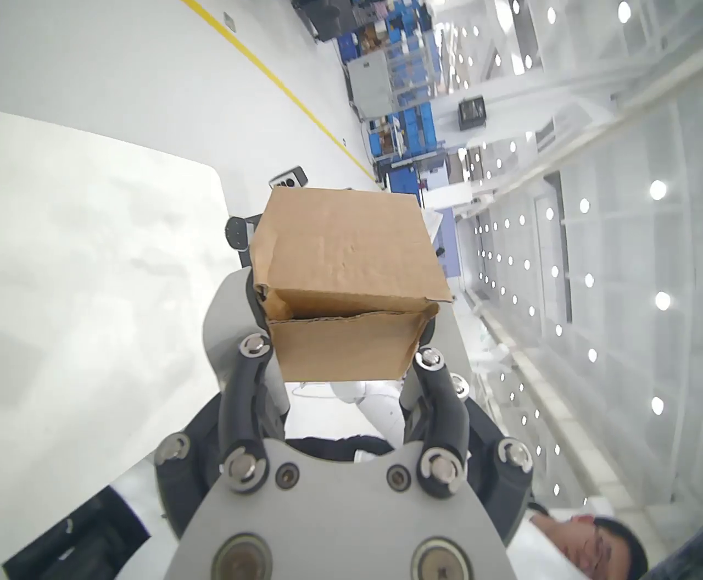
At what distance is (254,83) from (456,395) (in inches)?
112.53

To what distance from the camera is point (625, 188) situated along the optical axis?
527.1 cm

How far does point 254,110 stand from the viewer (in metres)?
2.108

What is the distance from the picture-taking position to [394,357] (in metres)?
0.126

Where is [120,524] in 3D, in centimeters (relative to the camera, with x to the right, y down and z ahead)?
(-65.1, 67.4, 68.8)

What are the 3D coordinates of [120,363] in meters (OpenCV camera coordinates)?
(-0.393, 0.123, 0.444)

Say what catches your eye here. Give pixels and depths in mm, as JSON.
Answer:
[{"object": "carton", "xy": [346, 263], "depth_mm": 105}]

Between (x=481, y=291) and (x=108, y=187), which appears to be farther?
(x=481, y=291)

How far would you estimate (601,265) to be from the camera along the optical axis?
19.707 ft

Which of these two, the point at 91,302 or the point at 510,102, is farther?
the point at 510,102

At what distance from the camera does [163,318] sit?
532 mm

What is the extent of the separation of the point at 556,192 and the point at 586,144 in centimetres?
133.1

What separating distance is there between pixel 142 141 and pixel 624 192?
845.1 cm

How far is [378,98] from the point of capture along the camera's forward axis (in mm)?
5281

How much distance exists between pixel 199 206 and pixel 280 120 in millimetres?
2388

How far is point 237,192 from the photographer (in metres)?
1.816

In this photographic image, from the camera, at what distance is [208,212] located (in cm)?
68.5

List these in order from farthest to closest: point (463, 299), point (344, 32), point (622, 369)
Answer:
1. point (463, 299)
2. point (622, 369)
3. point (344, 32)
